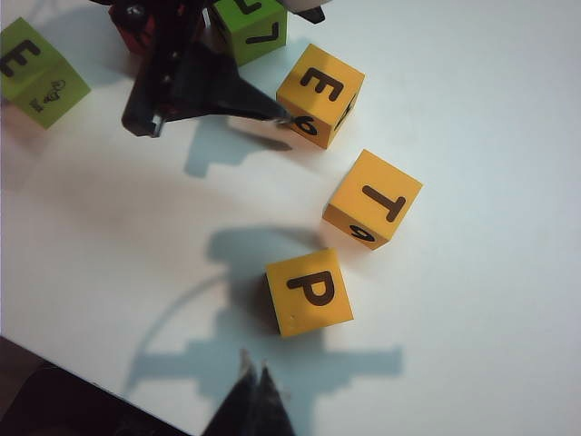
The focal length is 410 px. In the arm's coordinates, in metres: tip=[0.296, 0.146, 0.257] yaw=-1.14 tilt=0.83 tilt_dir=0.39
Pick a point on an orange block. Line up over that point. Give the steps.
Orange block: at (368, 208)
Where the gripper would land: (271, 345)
Offset right in the image ≈ 0.066 m
Offset up in the image ≈ 0.096 m
Image right, in the arm's axes = (cos(yaw), sin(yaw)) = (cos(-1.14), sin(-1.14)) = (0.418, -0.909)
Image up, in the arm's axes = (-sin(yaw), cos(yaw)) = (0.909, 0.418)
Move = offset right × image right + offset up × image up = 0.066 × (0.418, -0.909) + 0.096 × (0.909, 0.418) = (0.115, -0.020) m
New position = tip + move = (0.296, 0.146) + (0.115, -0.020) = (0.411, 0.126) m
Length of the move = √(0.115² + (-0.020)²) = 0.117 m
Lined up to begin with (within 0.02 m)? 0.117 ≥ 0.02, so no
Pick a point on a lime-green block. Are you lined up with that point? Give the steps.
Lime-green block: at (57, 90)
Where the gripper would land: (271, 345)
Offset right in the image ≈ -0.176 m
Offset up in the image ≈ 0.190 m
Image right, in the arm's axes = (cos(yaw), sin(yaw)) = (cos(-1.14), sin(-1.14)) = (0.418, -0.909)
Image up, in the arm's axes = (-sin(yaw), cos(yaw)) = (0.909, 0.418)
Move = offset right × image right + offset up × image up = -0.176 × (0.418, -0.909) + 0.190 × (0.909, 0.418) = (0.099, 0.239) m
New position = tip + move = (0.296, 0.146) + (0.099, 0.239) = (0.395, 0.385) m
Length of the move = √(0.099² + 0.239²) = 0.259 m
Lined up (within 0.02 m)? 0.259 ≥ 0.02, so no
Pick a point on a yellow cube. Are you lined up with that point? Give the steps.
Yellow cube: at (305, 283)
Where the gripper would land: (271, 345)
Offset right in the image ≈ 0.022 m
Offset up in the image ≈ 0.041 m
Image right, in the arm's axes = (cos(yaw), sin(yaw)) = (cos(-1.14), sin(-1.14)) = (0.418, -0.909)
Image up, in the arm's axes = (-sin(yaw), cos(yaw)) = (0.909, 0.418)
Move = offset right × image right + offset up × image up = 0.022 × (0.418, -0.909) + 0.041 × (0.909, 0.418) = (0.046, -0.003) m
New position = tip + move = (0.296, 0.146) + (0.046, -0.003) = (0.342, 0.143) m
Length of the move = √(0.046² + (-0.003)²) = 0.046 m
Lined up (within 0.02 m)? 0.046 ≥ 0.02, so no
